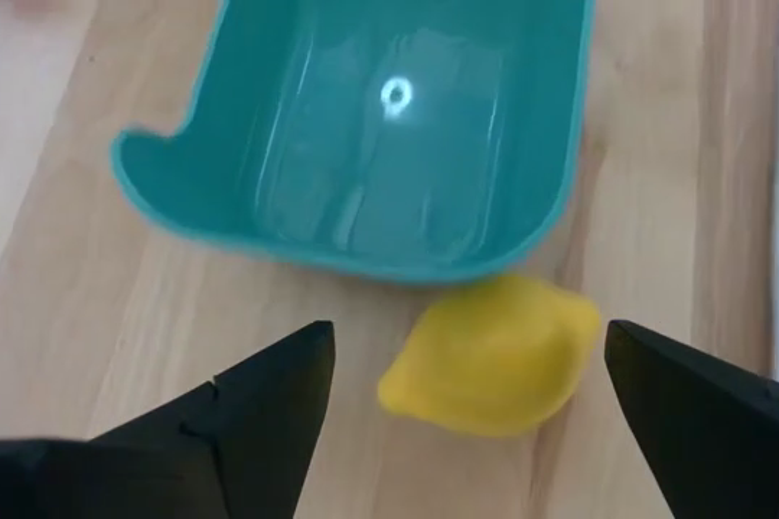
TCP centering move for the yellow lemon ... Right: 0.006 m, then down: 0.009 m
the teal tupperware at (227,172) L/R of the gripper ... Left
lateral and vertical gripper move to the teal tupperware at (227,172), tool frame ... Left: 0.074 m, then up: 0.033 m
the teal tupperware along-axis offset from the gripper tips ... 0.048 m
